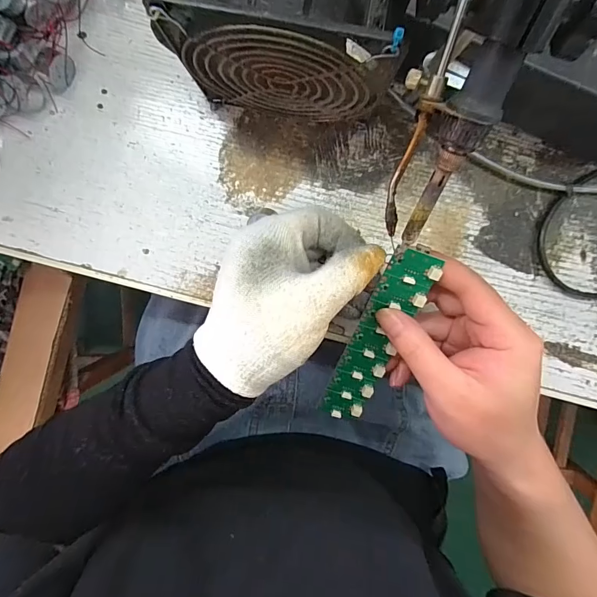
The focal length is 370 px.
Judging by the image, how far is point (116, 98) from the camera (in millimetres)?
269

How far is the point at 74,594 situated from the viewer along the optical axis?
241mm

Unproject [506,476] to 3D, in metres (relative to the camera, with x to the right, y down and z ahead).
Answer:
(0.127, 0.108, 0.237)

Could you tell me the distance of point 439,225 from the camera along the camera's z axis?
282mm

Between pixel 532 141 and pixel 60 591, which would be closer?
pixel 60 591

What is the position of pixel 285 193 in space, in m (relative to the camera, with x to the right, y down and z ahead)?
(-0.010, -0.081, 0.280)

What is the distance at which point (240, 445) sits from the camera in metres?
0.410

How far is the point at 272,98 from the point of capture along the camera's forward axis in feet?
0.770

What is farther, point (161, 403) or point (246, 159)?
point (246, 159)

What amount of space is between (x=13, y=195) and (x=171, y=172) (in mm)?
121

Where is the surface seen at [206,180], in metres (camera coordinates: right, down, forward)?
(-0.071, -0.091, 0.278)

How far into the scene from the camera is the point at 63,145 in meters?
0.273

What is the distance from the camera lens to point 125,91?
269mm

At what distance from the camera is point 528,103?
0.263m

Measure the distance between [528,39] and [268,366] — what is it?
0.182m

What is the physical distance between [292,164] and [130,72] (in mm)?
140

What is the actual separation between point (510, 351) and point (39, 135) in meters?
0.355

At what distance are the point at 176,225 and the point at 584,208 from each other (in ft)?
1.026

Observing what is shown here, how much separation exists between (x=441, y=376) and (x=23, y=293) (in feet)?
1.588

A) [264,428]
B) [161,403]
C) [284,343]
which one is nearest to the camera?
[284,343]

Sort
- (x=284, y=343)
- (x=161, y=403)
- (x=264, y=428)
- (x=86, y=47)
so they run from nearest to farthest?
(x=284, y=343) < (x=161, y=403) < (x=86, y=47) < (x=264, y=428)

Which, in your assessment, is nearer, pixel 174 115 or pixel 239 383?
pixel 239 383

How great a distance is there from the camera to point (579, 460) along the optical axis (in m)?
0.925
